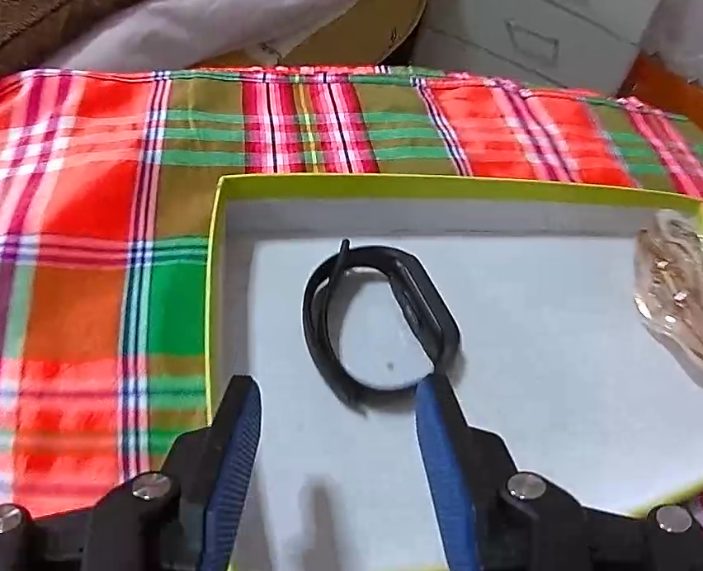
(1) camera distance: pixel (575, 147) less than pixel (650, 319)? Return a boolean.
Solution: false
(2) Could you check if pixel (68, 329) is closer to the camera than 12 centimeters? Return a boolean.
Solution: false
(3) In terms of depth, which comes first from the camera: pixel (702, 25) or pixel (266, 293)?
Solution: pixel (266, 293)
(4) At what distance from the camera does pixel (610, 344) appear, in centimeters?
Solution: 22.1 centimeters
